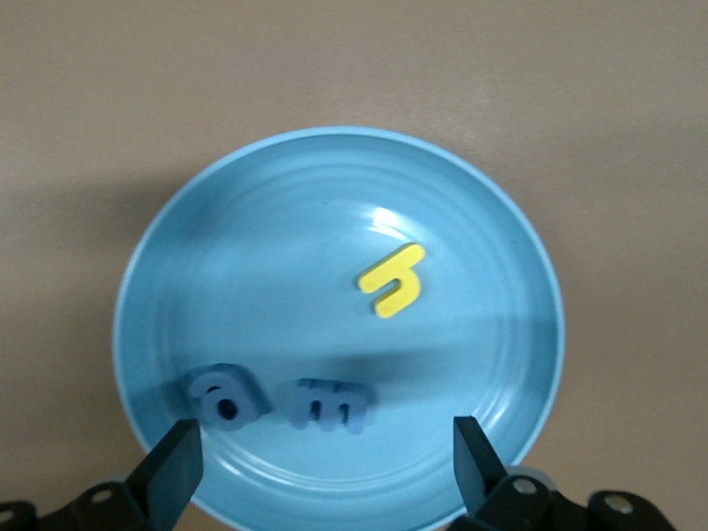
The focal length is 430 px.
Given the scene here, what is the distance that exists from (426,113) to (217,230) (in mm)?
108

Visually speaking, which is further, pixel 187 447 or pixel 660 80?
pixel 660 80

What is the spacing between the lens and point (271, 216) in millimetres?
194

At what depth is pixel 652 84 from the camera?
19.6cm

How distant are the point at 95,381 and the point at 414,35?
8.75 inches

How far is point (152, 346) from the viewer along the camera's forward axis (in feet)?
0.632

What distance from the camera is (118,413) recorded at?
21.4 cm

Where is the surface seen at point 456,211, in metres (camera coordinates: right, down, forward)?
(0.045, -0.025, 0.194)

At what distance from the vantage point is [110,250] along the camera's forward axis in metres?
0.198

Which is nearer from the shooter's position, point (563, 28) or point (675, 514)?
point (563, 28)

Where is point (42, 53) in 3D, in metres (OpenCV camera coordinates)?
(-0.134, -0.091, 0.181)

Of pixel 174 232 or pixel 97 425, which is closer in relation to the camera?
pixel 174 232

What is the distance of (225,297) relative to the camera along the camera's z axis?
0.200m

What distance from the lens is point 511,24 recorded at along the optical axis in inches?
7.42

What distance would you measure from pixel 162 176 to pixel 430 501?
0.665 ft

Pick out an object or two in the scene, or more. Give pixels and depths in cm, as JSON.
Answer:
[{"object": "blue plate", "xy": [277, 231], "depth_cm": 19.6}]

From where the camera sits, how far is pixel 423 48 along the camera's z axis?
0.189 meters

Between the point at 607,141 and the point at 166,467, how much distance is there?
0.223 meters
